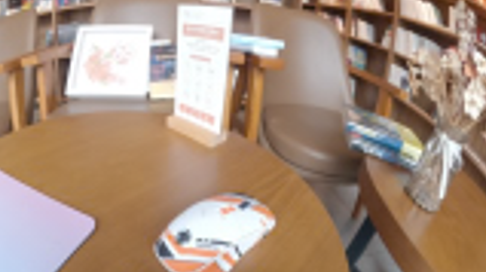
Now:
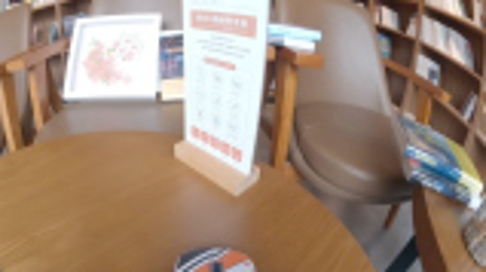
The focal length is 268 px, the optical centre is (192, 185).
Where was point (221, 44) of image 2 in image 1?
[202, 45]
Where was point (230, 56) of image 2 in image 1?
[208, 53]
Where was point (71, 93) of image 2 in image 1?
[73, 90]
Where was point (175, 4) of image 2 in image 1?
[165, 18]
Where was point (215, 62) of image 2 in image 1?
[198, 58]
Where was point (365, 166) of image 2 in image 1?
[322, 149]
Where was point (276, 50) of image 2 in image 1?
[246, 56]
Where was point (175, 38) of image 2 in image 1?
[164, 47]
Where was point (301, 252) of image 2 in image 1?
[256, 178]
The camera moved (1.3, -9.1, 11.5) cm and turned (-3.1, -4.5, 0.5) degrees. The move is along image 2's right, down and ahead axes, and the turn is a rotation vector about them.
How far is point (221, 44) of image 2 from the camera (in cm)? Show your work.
In image 1: (202, 45)
Lens distortion: too large to triangulate
Depth by eye ≈ 22.3 cm
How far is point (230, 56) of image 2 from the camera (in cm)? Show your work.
In image 1: (208, 53)
Lens distortion: too large to triangulate
Depth by eye ≈ 22.4 cm
